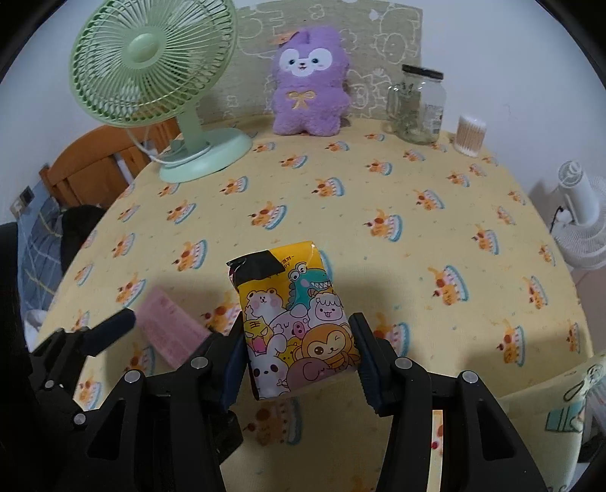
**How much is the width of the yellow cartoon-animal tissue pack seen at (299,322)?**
4.5 cm.

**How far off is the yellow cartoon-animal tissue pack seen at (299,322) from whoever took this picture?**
9.8 cm.

